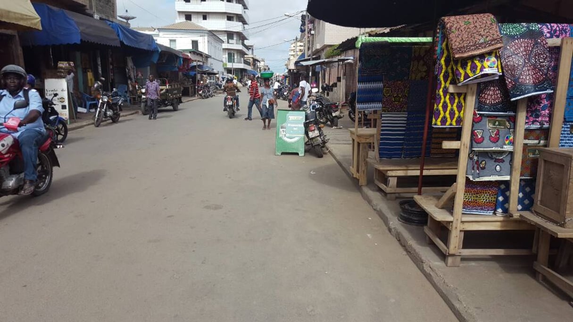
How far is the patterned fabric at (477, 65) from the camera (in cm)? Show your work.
Opposite edges: (454, 74), (500, 63)
Physical span ~ 37.3 cm
Span in pixels = sqrt((500 - 454)**2 + (74 - 63)**2) = 47 px
Focal length ~ 390 px
Depth = focal length * physical span / span in pixels = 390 * 37.3 / 47 = 309.5 cm
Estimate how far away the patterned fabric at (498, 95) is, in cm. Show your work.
Opposite edges: (475, 104), (516, 104)
Physical span ~ 33.4 cm
Span in pixels = 516 - 475 = 41 px
Depth = focal length * physical span / span in pixels = 390 * 33.4 / 41 = 317.7 cm
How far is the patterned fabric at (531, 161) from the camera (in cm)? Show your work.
Opposite edges: (533, 145), (529, 177)
Physical span ~ 28.2 cm
Span in pixels = sqrt((533 - 529)**2 + (177 - 145)**2) = 32 px
Depth = focal length * physical span / span in pixels = 390 * 28.2 / 32 = 343.7 cm
